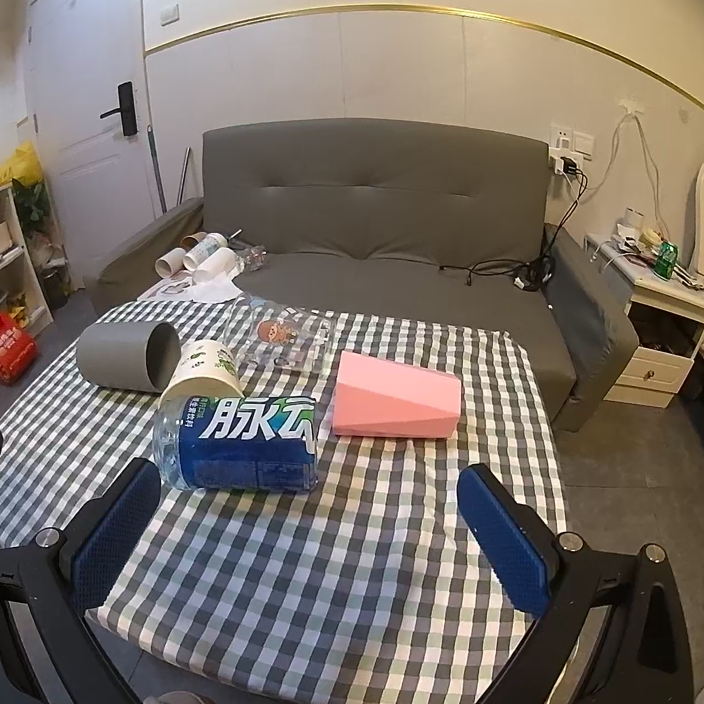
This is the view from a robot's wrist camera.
<question>From where the camera stands, is the pink faceted cup at x=395, y=400 or the cut blue bottle closer?</question>
<answer>the cut blue bottle</answer>
<question>Estimate the true distance between the checked table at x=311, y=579 and the grey sofa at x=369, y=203.</question>
<answer>1051 mm</answer>
<question>Quick one: is the pink faceted cup at x=395, y=400 under 20 mm wide? Write 1 for yes and 0 for no.</question>
<answer>0</answer>
<question>I'm trying to tell which is farther from the camera, the checked table or the grey sofa.</question>
<answer>the grey sofa</answer>
<question>What's the depth to the grey cup at x=126, y=356?</question>
<answer>309 mm</answer>
